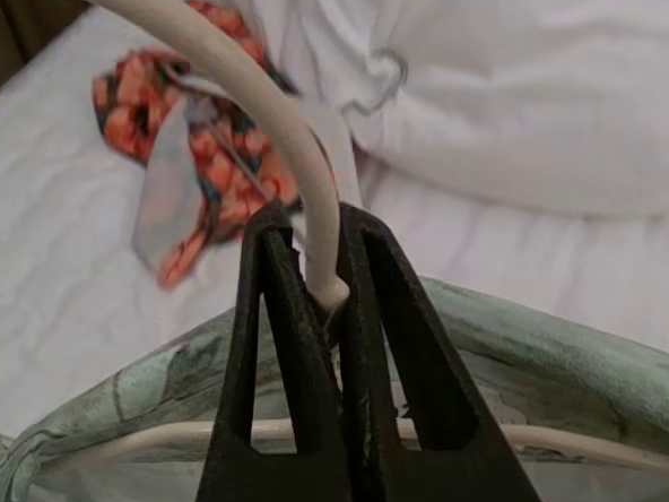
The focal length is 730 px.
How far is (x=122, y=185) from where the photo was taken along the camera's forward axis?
928 mm

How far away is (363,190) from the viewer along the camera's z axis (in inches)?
36.09

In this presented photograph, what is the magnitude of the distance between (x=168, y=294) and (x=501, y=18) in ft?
1.551

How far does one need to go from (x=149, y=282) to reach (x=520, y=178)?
0.448 metres

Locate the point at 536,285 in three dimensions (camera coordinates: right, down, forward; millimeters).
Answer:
(222, 39, 833)

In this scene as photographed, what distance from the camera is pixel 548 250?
34.03 inches

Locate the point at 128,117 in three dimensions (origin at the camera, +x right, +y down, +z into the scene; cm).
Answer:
(-27.9, -18.0, 94.9)

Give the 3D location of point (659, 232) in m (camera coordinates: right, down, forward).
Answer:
(0.373, -0.021, 0.877)

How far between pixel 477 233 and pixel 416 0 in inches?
10.99

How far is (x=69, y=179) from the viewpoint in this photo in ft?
3.066

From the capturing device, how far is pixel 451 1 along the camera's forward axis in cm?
81.0

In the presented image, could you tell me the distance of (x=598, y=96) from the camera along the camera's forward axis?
0.776m

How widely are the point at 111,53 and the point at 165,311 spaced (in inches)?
19.31

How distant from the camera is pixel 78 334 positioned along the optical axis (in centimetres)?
78.3

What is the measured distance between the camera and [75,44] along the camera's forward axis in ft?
3.621

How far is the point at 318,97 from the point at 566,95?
30.4 centimetres

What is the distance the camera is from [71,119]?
3.290 feet

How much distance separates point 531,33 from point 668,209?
0.267m
